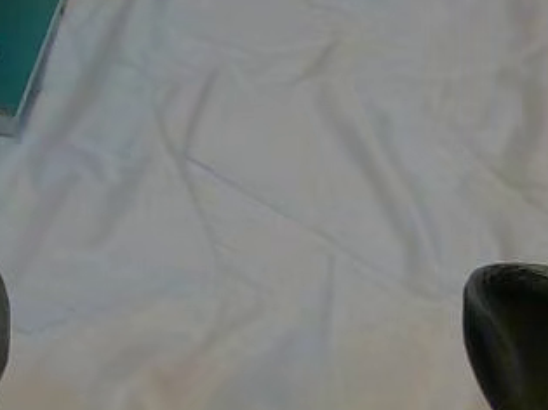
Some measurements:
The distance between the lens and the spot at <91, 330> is 20.1 cm.
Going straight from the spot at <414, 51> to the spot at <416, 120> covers 4.4 cm.
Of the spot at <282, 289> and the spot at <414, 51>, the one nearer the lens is the spot at <282, 289>.
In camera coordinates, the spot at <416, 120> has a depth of 27.6 cm.
